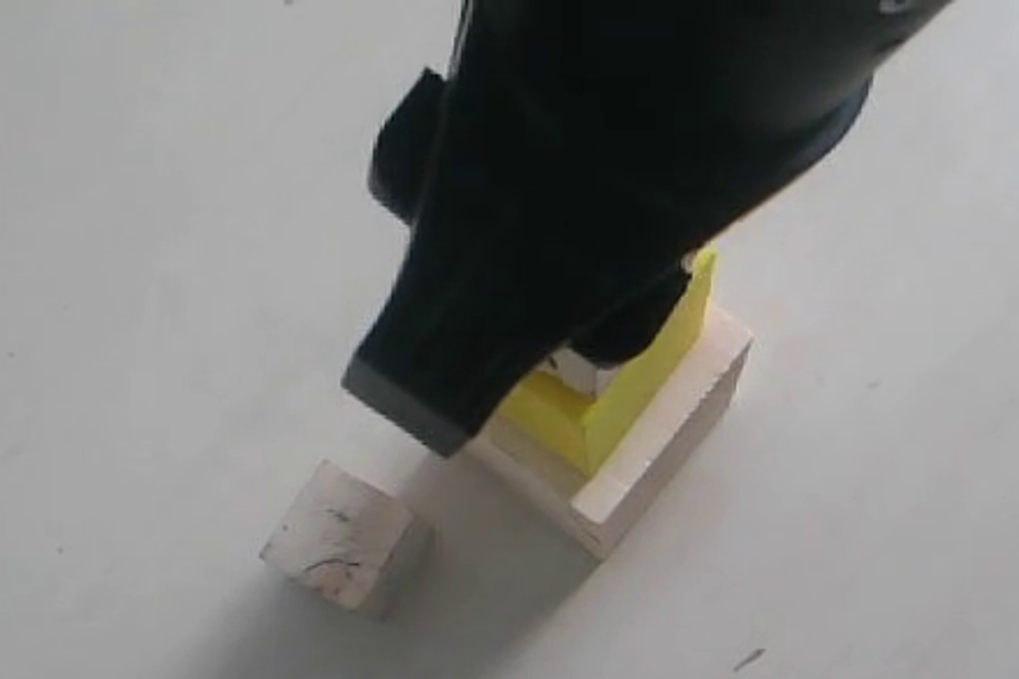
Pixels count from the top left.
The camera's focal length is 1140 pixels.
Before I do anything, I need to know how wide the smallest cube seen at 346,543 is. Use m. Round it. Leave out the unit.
0.05
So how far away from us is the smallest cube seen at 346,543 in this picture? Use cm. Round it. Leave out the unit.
39
